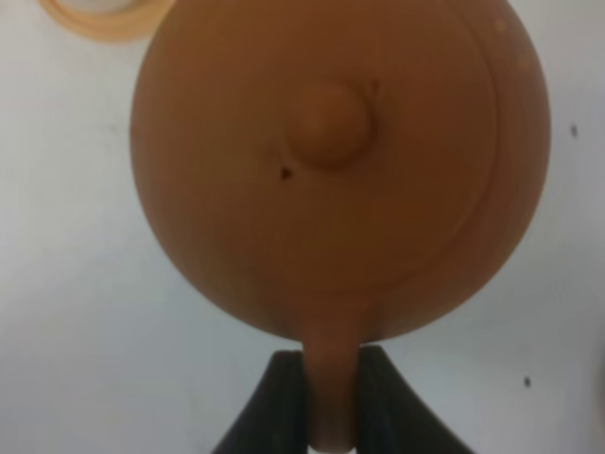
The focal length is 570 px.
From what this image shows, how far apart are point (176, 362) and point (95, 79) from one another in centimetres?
13.3

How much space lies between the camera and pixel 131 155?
0.836 feet

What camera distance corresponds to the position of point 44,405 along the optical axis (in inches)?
10.47

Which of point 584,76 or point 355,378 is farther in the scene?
point 584,76

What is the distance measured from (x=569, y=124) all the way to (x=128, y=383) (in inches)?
9.03

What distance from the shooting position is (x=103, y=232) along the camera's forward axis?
0.261 m

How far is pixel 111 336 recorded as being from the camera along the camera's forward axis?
26.3 centimetres

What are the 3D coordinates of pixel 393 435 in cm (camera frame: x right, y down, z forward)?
(1.3, 3.0, 8.3)

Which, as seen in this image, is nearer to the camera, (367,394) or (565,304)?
(367,394)

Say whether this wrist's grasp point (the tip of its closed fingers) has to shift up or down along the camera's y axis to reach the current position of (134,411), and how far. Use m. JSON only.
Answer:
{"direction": "down", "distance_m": 0.053}

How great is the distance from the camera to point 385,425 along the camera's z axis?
87 mm

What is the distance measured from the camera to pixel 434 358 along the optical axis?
259 millimetres

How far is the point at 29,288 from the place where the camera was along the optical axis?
0.864ft

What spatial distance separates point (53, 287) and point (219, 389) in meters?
0.089

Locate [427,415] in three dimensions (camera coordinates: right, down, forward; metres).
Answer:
(0.020, 0.028, 0.088)

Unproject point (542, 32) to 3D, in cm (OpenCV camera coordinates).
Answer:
(10.4, -8.6, 24.9)

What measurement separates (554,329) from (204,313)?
0.157 m

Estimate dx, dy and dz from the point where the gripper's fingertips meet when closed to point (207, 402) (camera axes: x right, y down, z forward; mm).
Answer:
(-48, 48, 144)

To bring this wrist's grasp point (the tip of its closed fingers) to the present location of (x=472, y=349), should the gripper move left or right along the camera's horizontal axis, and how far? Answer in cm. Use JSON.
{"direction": "right", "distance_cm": 7.2}

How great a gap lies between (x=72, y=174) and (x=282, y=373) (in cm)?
19.3

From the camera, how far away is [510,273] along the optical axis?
25.5cm

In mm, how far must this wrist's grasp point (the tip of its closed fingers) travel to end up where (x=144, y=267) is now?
162

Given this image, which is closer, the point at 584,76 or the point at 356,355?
the point at 356,355

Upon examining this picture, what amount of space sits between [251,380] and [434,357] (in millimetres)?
84

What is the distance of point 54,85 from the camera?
0.258 metres
